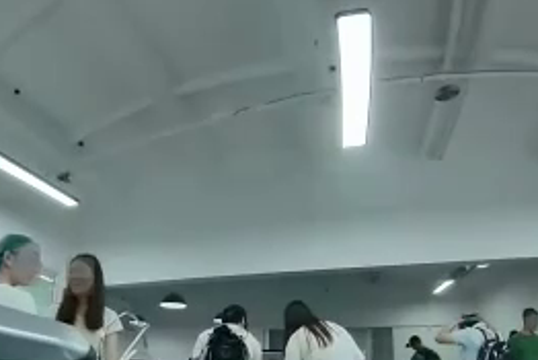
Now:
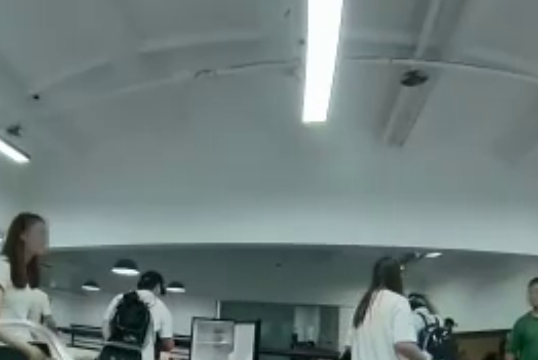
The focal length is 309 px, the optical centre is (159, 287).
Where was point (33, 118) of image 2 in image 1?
[81, 164]
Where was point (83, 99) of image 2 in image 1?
[126, 143]
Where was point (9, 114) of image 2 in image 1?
[58, 162]
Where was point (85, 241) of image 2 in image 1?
[132, 278]
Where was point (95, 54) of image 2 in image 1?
[135, 100]
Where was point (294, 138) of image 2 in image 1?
[335, 164]
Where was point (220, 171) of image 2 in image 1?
[264, 202]
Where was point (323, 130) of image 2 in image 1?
[363, 153]
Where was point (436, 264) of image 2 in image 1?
[486, 275]
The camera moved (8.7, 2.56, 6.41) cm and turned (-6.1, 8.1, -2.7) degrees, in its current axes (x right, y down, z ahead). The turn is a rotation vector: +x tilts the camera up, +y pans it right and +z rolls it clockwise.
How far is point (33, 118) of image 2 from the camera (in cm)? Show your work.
In image 1: (81, 164)
Lens distortion: too large to triangulate
Estimated depth: about 364.9 cm
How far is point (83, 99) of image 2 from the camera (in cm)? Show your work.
In image 1: (126, 143)
Lens distortion: too large to triangulate
Estimated depth: about 332.0 cm
